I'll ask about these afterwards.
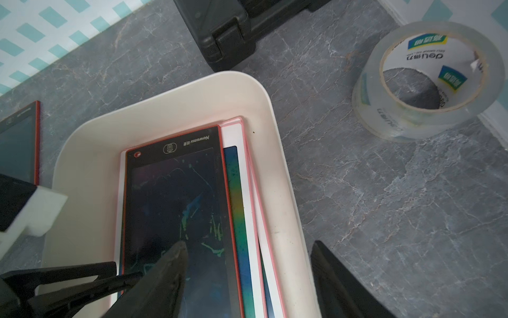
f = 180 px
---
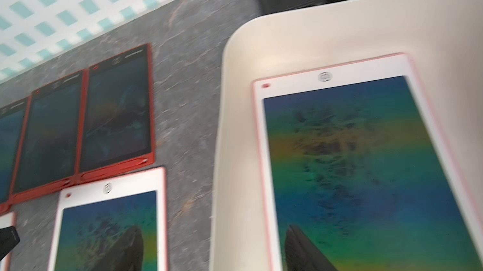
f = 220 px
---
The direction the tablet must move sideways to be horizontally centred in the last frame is left.
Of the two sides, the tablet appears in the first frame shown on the left.
